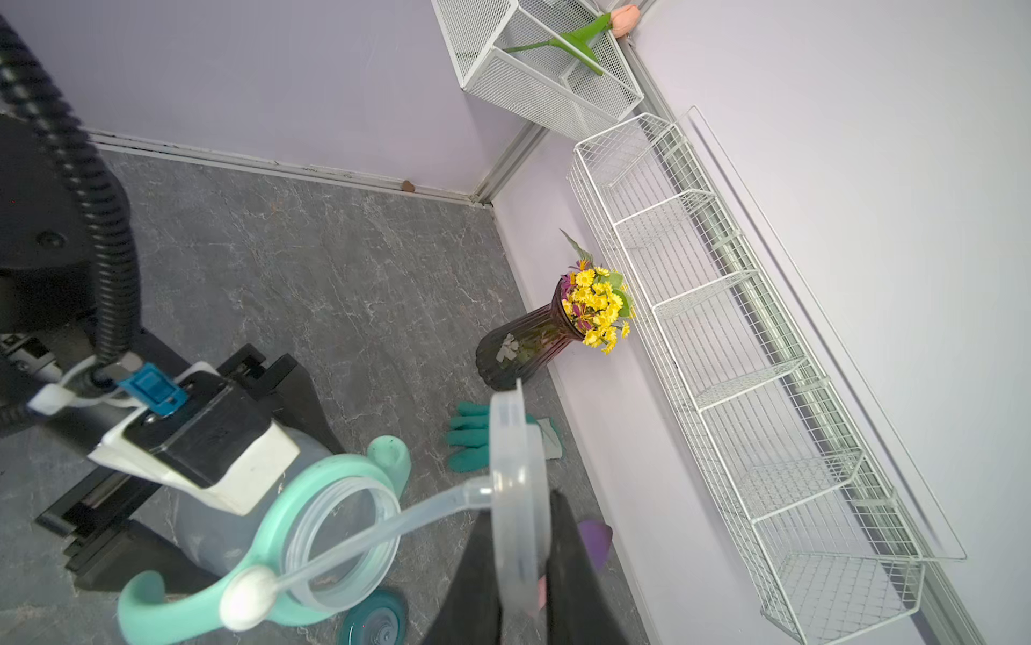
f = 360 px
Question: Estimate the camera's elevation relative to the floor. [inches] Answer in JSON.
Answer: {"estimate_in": 19.1}

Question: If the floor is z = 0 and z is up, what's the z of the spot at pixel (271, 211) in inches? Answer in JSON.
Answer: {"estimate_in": 0.0}

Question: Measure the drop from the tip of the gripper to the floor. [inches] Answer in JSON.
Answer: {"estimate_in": 15.8}

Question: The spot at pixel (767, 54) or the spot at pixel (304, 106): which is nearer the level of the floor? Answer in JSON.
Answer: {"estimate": "spot at pixel (304, 106)"}

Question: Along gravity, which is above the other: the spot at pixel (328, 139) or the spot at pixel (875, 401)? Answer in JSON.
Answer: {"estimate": "spot at pixel (875, 401)"}

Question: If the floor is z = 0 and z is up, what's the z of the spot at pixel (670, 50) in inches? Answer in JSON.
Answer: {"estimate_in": 16.8}

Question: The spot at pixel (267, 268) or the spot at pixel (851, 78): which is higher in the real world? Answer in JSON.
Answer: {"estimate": "spot at pixel (851, 78)"}

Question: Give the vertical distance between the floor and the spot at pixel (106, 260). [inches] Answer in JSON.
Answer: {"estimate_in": 13.8}

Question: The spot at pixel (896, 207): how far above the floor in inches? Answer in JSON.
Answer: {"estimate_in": 20.6}

